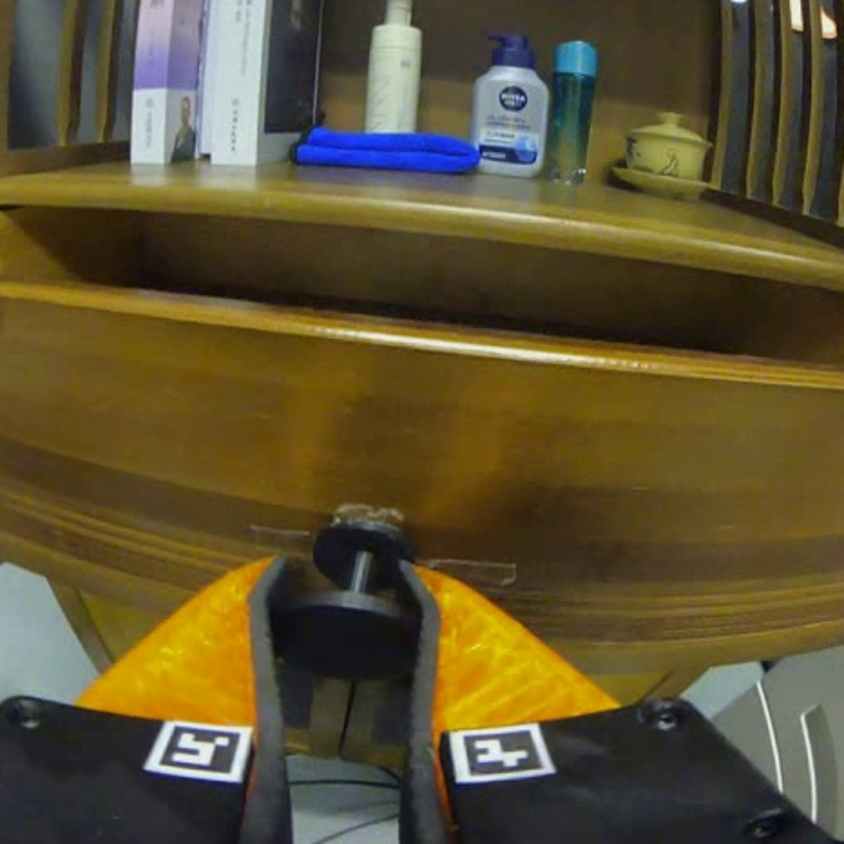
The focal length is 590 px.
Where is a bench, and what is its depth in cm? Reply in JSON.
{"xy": [453, 203], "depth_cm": 25.3}
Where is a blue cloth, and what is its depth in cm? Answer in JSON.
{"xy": [384, 149], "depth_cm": 40.9}
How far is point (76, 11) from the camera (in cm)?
33.2
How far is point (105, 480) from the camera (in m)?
0.15
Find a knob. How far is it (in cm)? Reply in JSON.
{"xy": [357, 551], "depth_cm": 13.2}
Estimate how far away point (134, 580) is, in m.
0.17
